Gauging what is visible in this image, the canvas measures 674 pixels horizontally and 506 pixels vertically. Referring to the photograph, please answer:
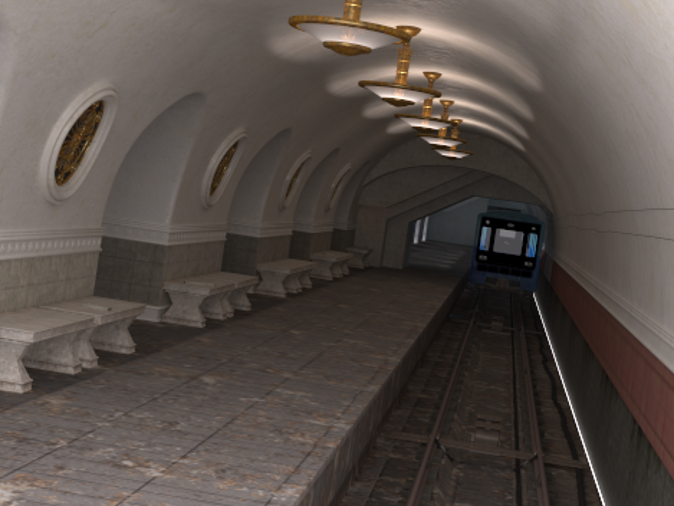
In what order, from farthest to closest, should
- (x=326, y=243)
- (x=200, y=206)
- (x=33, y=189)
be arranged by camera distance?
(x=326, y=243)
(x=200, y=206)
(x=33, y=189)

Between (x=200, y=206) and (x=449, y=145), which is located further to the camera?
(x=449, y=145)

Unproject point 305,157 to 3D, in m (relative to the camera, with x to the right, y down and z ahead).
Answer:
(-0.58, -1.76, 23.38)

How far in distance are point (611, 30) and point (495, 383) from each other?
15888 mm

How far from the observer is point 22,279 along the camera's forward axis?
11504 mm

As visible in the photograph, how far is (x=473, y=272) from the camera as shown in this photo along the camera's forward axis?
132 feet

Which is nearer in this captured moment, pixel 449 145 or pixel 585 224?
pixel 585 224

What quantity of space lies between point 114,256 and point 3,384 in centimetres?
605

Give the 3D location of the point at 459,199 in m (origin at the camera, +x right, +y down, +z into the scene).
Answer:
(3.52, -1.56, 36.61)

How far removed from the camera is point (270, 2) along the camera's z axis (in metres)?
12.7

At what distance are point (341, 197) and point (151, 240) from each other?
1799cm

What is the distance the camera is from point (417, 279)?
32896 mm

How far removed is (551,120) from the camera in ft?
57.0

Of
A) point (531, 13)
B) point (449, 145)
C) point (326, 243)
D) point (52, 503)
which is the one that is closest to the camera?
point (52, 503)

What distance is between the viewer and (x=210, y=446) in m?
9.31

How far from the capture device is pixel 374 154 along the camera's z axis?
3214cm

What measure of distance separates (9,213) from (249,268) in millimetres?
11334

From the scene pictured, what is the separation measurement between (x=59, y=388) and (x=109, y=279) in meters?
5.65

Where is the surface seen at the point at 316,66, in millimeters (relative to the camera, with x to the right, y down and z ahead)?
(-275, -2548, 17359)

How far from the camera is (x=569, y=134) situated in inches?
643

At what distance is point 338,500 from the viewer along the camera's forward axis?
12246mm

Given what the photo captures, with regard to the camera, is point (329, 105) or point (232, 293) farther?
point (329, 105)

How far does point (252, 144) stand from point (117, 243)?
343 cm
